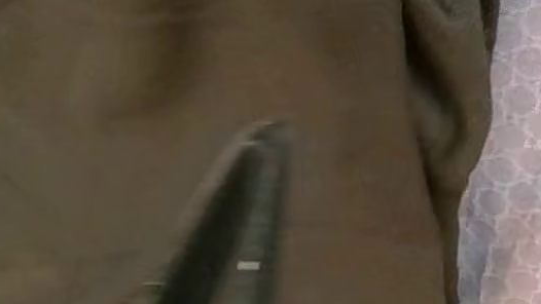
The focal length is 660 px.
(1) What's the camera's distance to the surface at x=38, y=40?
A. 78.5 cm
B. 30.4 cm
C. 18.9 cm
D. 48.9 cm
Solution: C
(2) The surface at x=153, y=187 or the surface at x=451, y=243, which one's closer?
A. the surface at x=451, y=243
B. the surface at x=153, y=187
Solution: A
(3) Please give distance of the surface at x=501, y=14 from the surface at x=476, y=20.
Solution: 0.6 cm
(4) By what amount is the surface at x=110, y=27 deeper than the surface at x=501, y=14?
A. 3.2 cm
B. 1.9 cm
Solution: A
